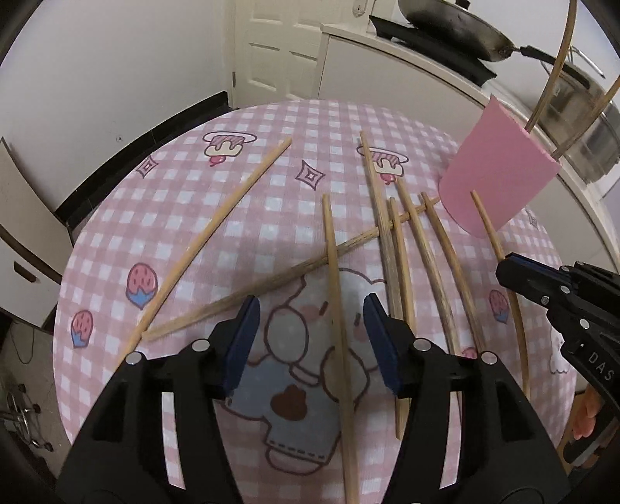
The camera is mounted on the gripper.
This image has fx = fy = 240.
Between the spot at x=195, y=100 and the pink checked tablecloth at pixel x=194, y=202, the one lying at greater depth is the spot at x=195, y=100.
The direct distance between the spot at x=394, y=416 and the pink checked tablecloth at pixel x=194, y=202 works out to 20.2 cm.
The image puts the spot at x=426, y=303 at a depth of 15.0 cm.
